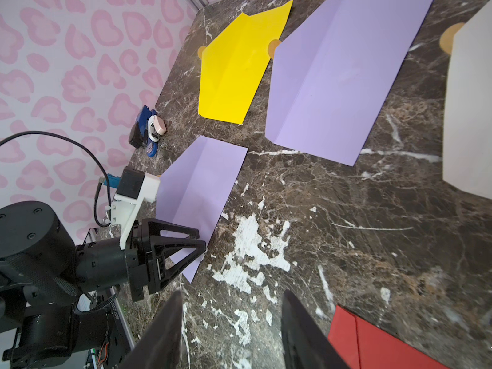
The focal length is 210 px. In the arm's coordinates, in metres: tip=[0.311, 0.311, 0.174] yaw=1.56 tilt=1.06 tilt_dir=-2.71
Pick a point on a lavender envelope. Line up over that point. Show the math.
Lavender envelope: at (198, 180)
Going straight down, the gripper lands at: (328, 297)
Gap right in the picture ≈ -0.194 m
Gap up in the picture ≈ 0.179 m
Picture right, in the arm's axes = (cos(yaw), sin(yaw)) = (cos(1.56), sin(1.56)) = (0.011, 1.000)
Picture up, in the arm's axes = (-sin(yaw), cos(yaw)) = (-1.000, 0.011)
Move = gap right × picture right + gap up × picture up = -0.194 × (0.011, 1.000) + 0.179 × (-1.000, 0.011) = (-0.181, -0.192) m
Target = tip + move = (0.311, 0.311) + (-0.181, -0.192) = (0.130, 0.119) m
Distance to move = √((-0.181)² + (-0.192)²) = 0.264 m
Lined up before moving (within 0.02 m)? 0.264 ≥ 0.02, so no
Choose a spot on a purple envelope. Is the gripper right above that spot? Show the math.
Purple envelope: at (338, 60)
Going straight down, the gripper lands at: (328, 297)
Gap right in the picture ≈ 0.066 m
Gap up in the picture ≈ 0.264 m
Picture right, in the arm's axes = (cos(yaw), sin(yaw)) = (cos(1.56), sin(1.56)) = (0.011, 1.000)
Picture up, in the arm's axes = (-sin(yaw), cos(yaw)) = (-1.000, 0.011)
Move = gap right × picture right + gap up × picture up = 0.066 × (0.011, 1.000) + 0.264 × (-1.000, 0.011) = (-0.263, 0.069) m
Target = tip + move = (0.311, 0.311) + (-0.263, 0.069) = (0.048, 0.380) m
Distance to move = √((-0.263)² + 0.069²) = 0.272 m
Lined up (within 0.02 m)? 0.272 ≥ 0.02, so no
